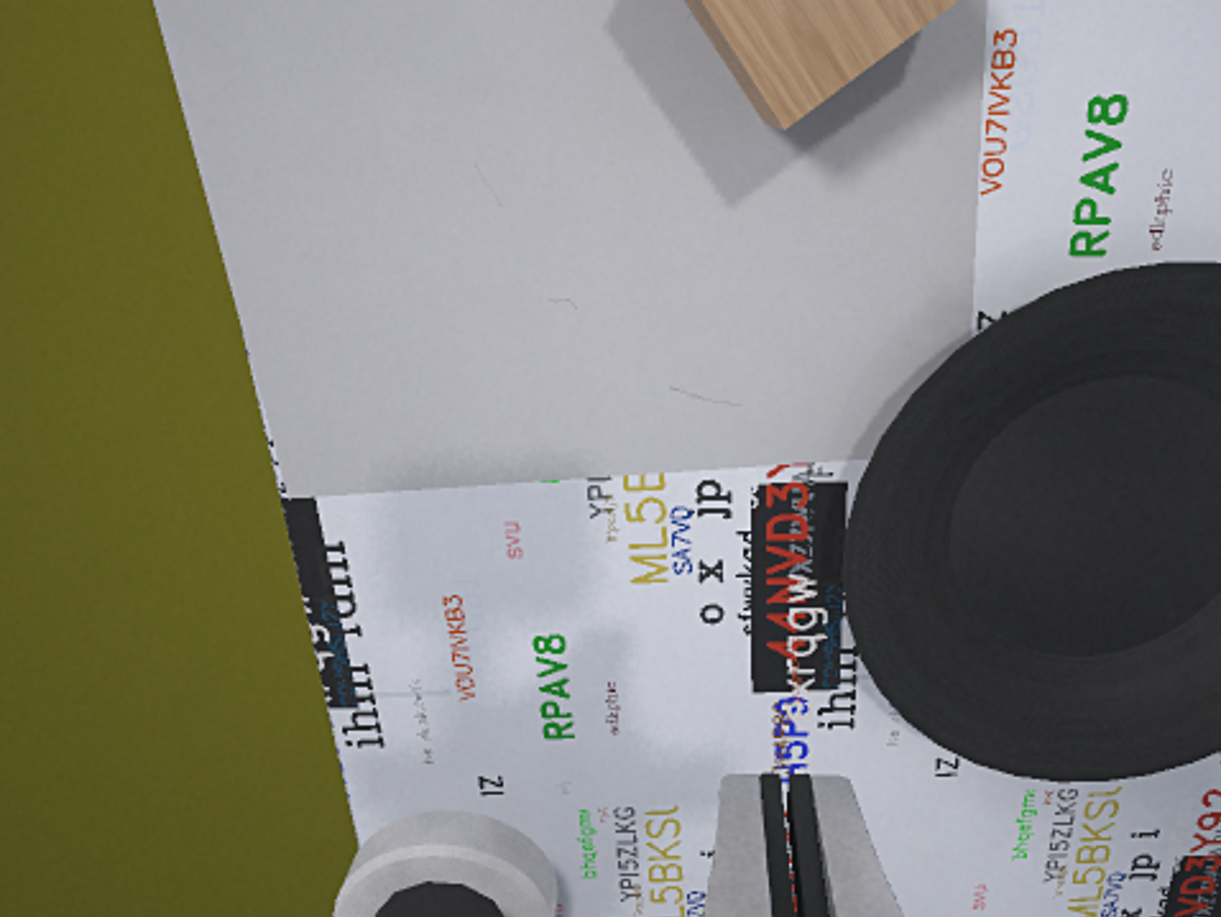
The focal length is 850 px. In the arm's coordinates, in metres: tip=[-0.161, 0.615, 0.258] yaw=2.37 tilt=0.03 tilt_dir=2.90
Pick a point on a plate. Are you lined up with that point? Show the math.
Plate: pixel (1135, 522)
Spot straight below the gripper: (722, 341)
Error right in the image ≈ 0.155 m
Error up in the image ≈ -0.066 m
Image right, in the arm's axes = (cos(yaw), sin(yaw)) = (cos(2.37), sin(2.37)) = (-0.717, 0.697)
Image up, in the arm's axes = (-sin(yaw), cos(yaw)) = (-0.697, -0.717)
Move = error right * image right + error up * image up = 0.155 * (-0.717, 0.697) + (-0.066) * (-0.697, -0.717) = (-0.065, 0.155) m
Target = tip + move = (-0.161, 0.615) + (-0.065, 0.155) = (-0.226, 0.770) m
Length of the move = sqrt((-0.065)^2 + 0.155^2) = 0.168 m
Lined up (within 0.02 m)? 0.168 >= 0.02, so no
